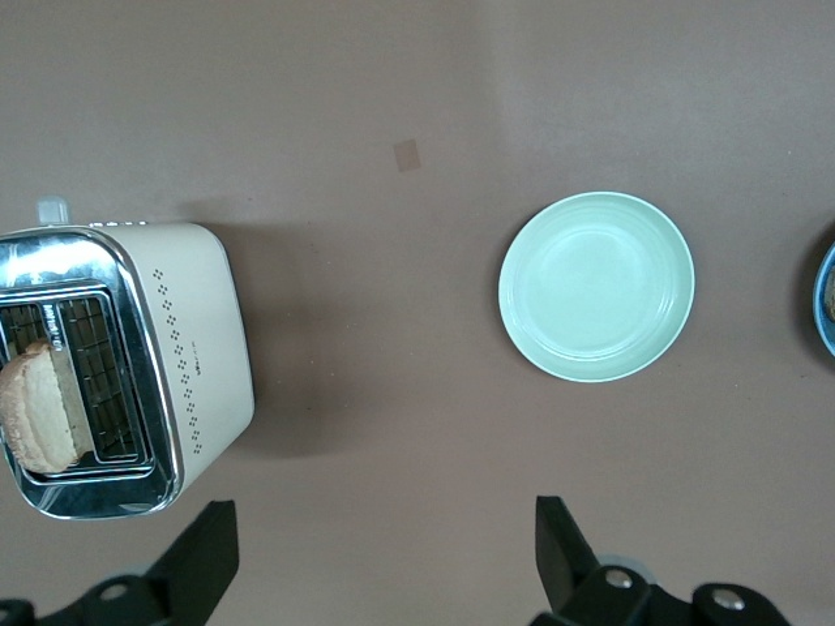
Q: How wide must the gripper open to fit around the mint-green plate?
A: 19.9 centimetres
B: 197.8 centimetres
C: 92.0 centimetres
D: 42.8 centimetres
A: A
Q: Say the depth of the mint-green plate.
A: 53.3 centimetres
B: 26.7 centimetres
C: 106.3 centimetres
D: 212.1 centimetres
A: A
Q: how far the toaster at (135, 296) from the mint-green plate at (598, 279)
A: 43.4 centimetres
B: 86.9 centimetres
A: A
